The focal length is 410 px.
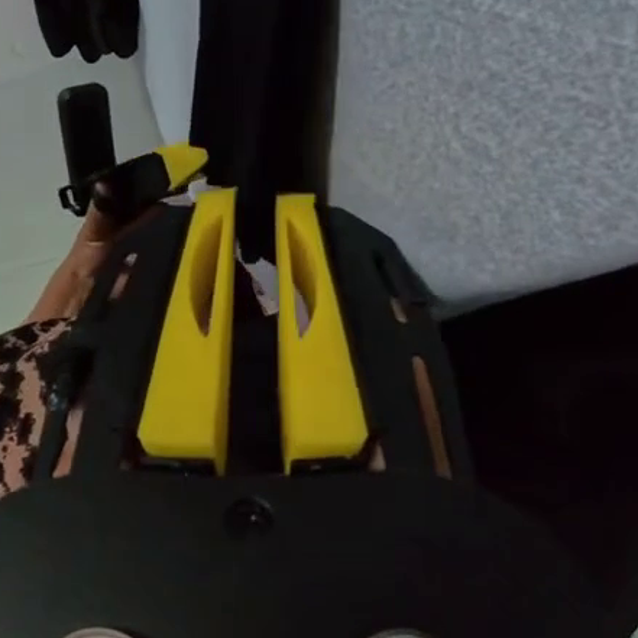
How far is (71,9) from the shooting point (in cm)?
58.1

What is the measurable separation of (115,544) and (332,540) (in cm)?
2.9

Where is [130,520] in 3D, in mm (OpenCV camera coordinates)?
(-25, 29, 50)

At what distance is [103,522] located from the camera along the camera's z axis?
49mm

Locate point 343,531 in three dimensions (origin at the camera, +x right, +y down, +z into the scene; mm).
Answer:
(4, 30, 54)

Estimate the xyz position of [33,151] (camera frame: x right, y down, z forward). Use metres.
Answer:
(-0.938, -0.513, 1.040)

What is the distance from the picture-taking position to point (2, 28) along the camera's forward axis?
747mm

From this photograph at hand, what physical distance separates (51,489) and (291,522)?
3.5 centimetres

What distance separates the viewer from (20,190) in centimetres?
109.4

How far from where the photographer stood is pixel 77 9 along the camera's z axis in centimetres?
58.3

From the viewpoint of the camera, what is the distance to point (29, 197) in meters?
1.125

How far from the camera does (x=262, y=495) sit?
2.20 inches

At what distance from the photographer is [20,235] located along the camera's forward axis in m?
1.189

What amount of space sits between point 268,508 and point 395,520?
0.018 meters

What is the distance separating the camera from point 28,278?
1.302m
